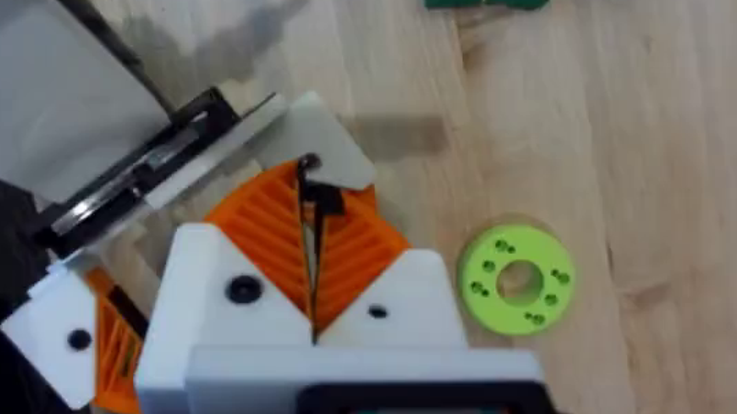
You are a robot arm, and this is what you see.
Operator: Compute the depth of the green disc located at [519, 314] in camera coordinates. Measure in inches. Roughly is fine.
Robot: About 16 inches from the camera.
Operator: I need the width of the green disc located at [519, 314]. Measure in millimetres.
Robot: Something like 92 millimetres.
